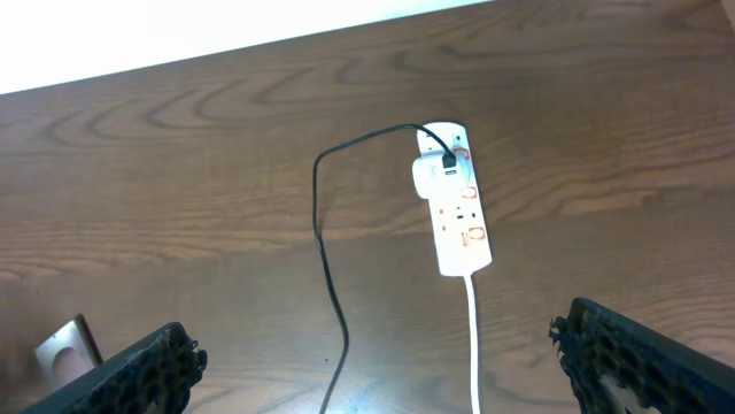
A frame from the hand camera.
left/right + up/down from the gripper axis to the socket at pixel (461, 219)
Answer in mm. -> It's 121 millimetres to the right and 141 millimetres down.
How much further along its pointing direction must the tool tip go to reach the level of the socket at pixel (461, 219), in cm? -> About 35.3 centimetres along the axis.
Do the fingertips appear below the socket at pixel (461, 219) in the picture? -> Yes.
